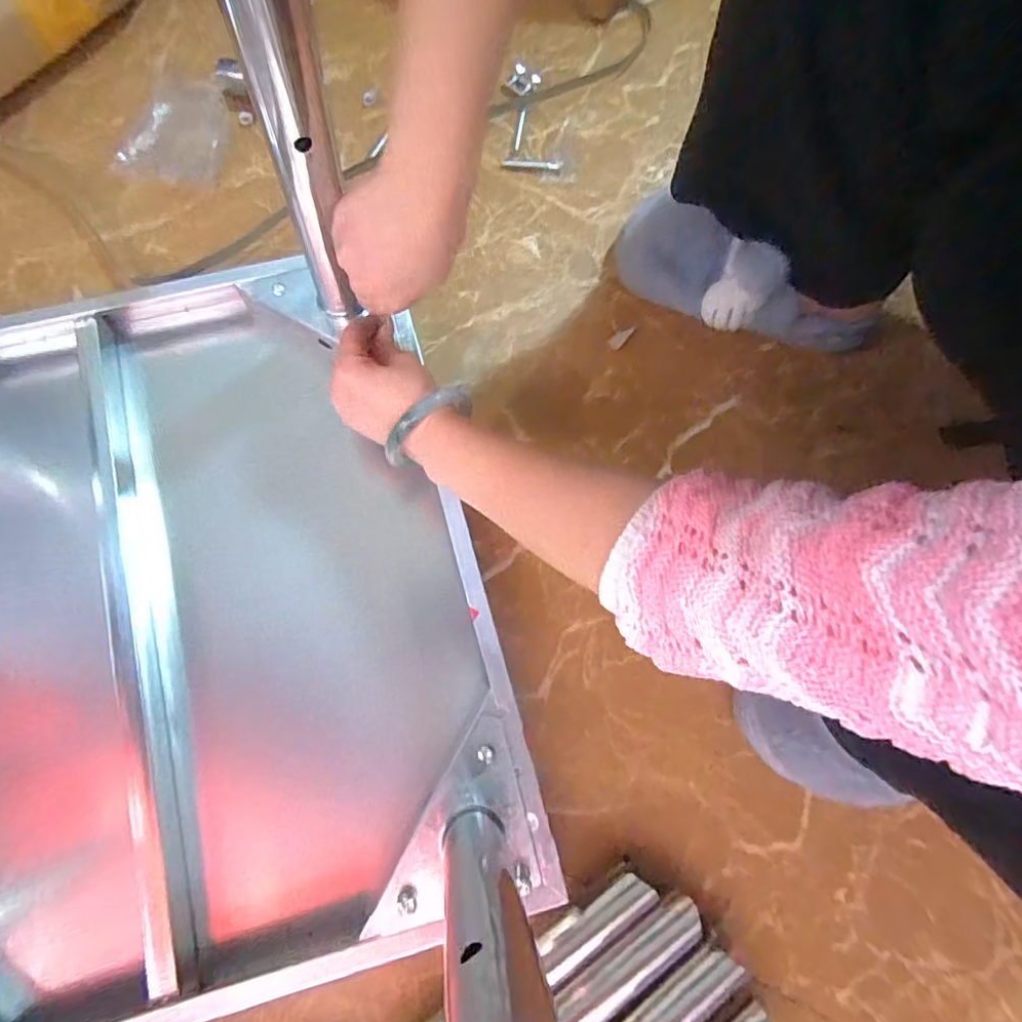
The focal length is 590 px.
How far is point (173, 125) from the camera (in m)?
0.526
